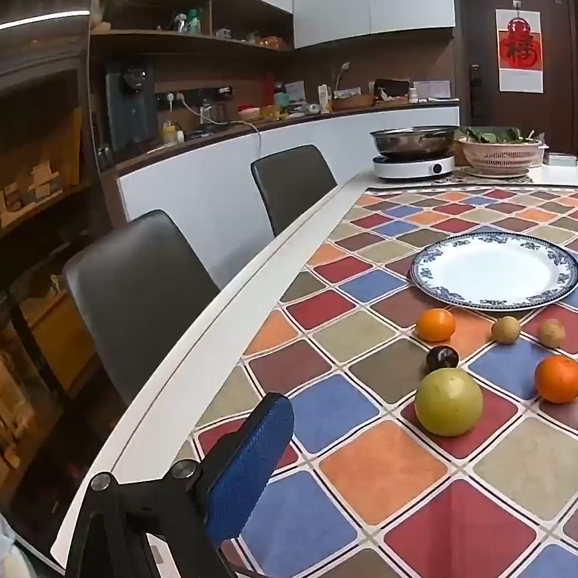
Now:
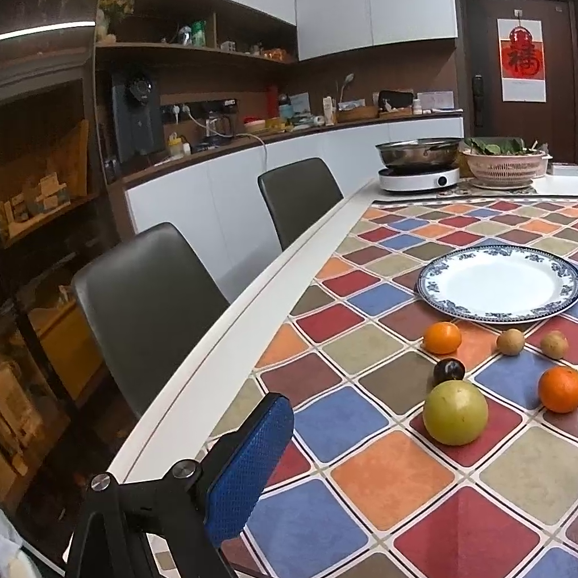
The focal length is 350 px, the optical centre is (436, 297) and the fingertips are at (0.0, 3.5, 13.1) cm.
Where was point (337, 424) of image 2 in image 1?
[327, 413]
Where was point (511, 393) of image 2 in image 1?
[506, 382]
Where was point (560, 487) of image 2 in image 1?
[557, 481]
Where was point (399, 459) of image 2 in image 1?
[390, 450]
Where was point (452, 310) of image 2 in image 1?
[446, 296]
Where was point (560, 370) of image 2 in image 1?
[556, 359]
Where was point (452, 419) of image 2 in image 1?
[445, 409]
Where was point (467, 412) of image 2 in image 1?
[460, 402]
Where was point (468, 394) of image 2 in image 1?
[462, 382]
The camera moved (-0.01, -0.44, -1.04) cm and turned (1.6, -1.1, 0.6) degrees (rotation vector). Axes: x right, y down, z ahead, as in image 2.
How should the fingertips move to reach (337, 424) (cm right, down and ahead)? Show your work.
Match in image 1: (327, 413)
Lens distortion: too large to triangulate
Depth by eye ≈ 27.4 cm
Right of the camera ≈ -8.4 cm
Down from the camera ≈ 10.7 cm
From the fingertips = (right, down, depth) - fingertips = (-8.4, 10.7, 27.4) - (0.0, 3.5, 13.1) = (-8.4, 7.2, 14.3) cm
Between the fingers? no
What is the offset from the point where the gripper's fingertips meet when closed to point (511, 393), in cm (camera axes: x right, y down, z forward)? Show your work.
Match in image 1: (506, 382)
Lens distortion: small
Without the rotation = (506, 382) rotated by (-1.6, 1.1, -0.6) degrees = (514, 392)
Disparity in x = 514 - 511 = 3 px, too small to triangulate
Depth by eye ≈ 29.5 cm
Right of the camera ≈ 6.5 cm
Down from the camera ≈ 8.4 cm
From the fingertips = (right, down, depth) - fingertips = (6.5, 8.4, 29.5) - (0.0, 3.5, 13.1) = (6.5, 4.9, 16.4) cm
Between the fingers? no
